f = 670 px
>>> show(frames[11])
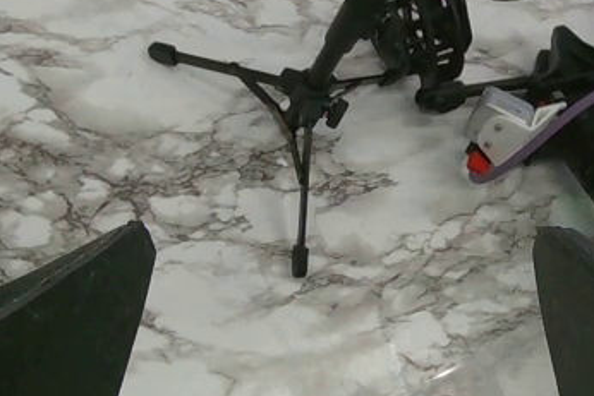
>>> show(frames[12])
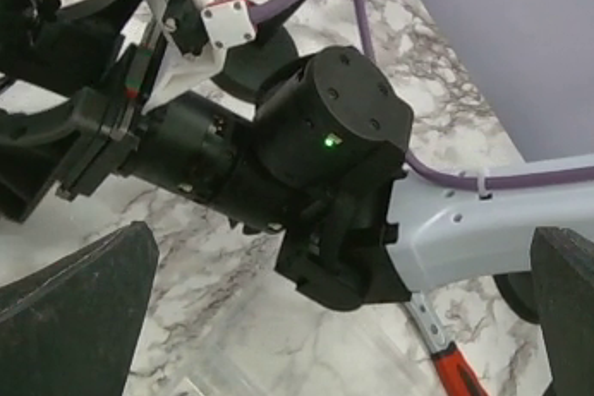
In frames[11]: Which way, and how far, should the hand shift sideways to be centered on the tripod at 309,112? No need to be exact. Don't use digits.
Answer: left four centimetres
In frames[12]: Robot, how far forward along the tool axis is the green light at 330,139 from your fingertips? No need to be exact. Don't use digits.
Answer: thirteen centimetres
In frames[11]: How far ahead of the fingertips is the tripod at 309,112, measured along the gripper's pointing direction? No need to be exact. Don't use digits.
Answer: twenty-three centimetres
